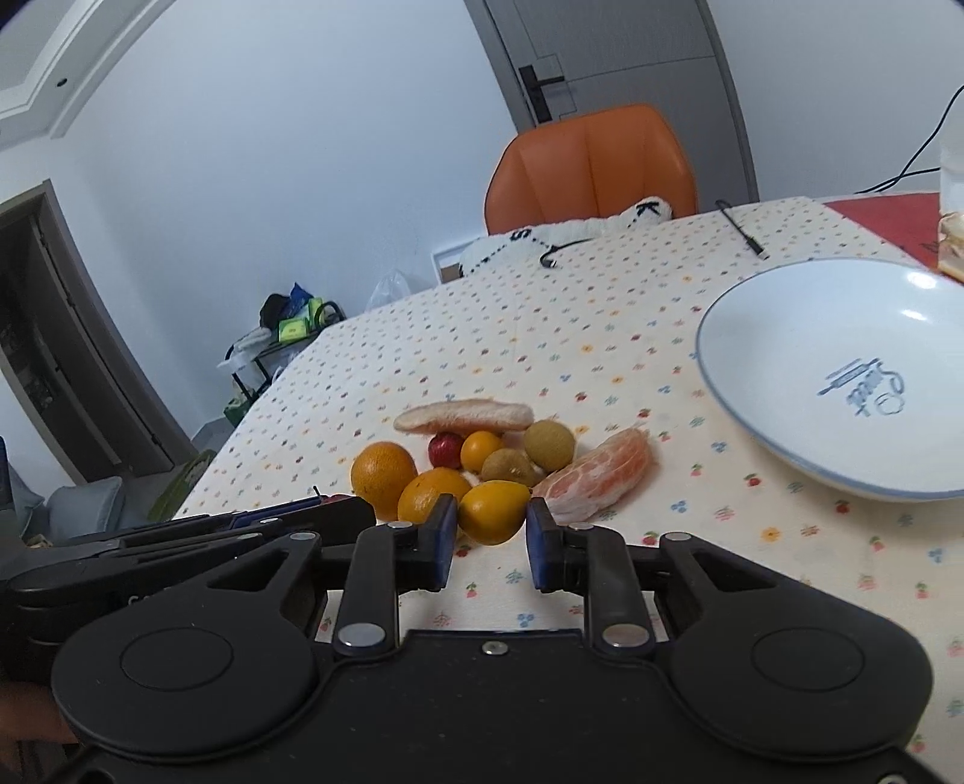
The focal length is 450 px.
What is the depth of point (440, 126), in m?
1.502
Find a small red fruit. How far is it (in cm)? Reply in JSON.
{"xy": [444, 449], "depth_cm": 25.8}
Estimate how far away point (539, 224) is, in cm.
95.5
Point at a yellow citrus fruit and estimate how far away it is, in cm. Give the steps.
Position in the image: (494, 511)
Endpoints: (494, 480), (494, 545)
Apparent size = 545 - 480 = 65 px
Physical size ≈ 2.0 cm
Depth = focal length * physical size / apparent size = 450 * 2.0 / 65 = 13.8 cm
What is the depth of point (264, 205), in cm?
169.9
